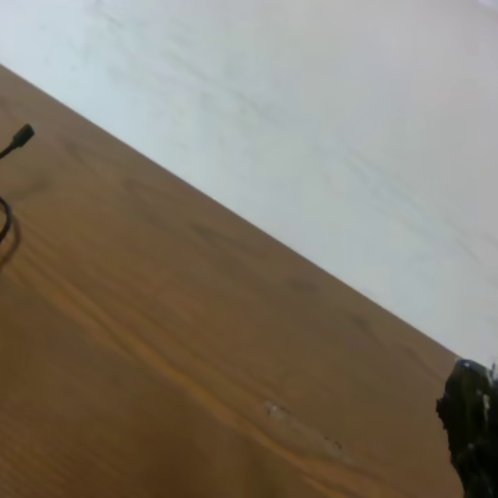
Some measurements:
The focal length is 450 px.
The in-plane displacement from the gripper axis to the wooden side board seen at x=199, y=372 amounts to 1cm left and 16cm down.
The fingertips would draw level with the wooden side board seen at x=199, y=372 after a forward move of 21cm.
